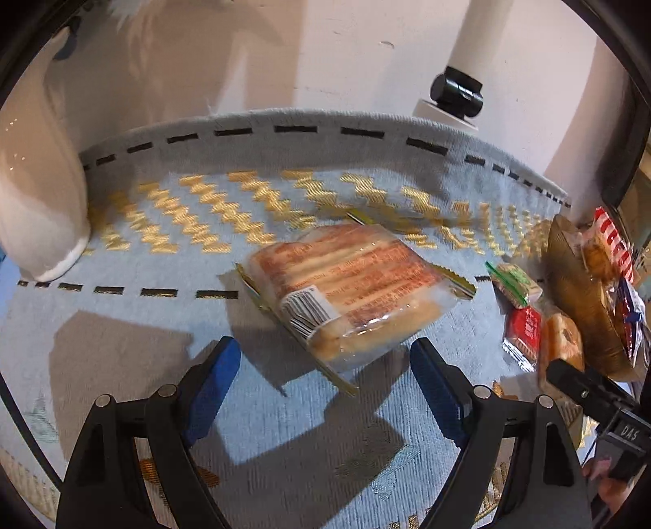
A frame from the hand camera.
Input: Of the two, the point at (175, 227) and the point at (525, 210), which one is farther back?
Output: point at (525, 210)
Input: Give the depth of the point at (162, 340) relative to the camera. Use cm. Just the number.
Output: 11.2
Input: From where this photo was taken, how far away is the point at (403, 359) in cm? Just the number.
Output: 12.5
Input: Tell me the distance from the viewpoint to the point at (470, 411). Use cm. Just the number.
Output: 6.1
